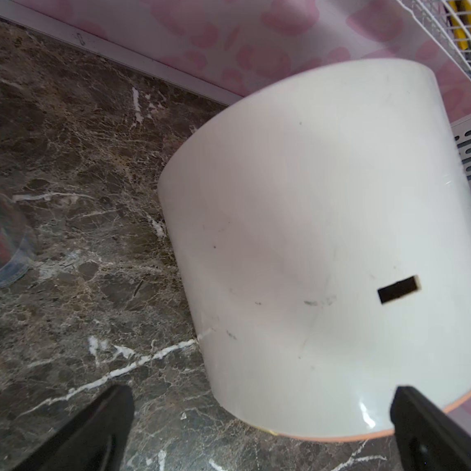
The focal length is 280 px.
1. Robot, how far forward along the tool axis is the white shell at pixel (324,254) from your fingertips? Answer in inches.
2.3
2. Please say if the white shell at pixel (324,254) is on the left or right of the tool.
right
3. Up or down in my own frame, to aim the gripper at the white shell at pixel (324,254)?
up
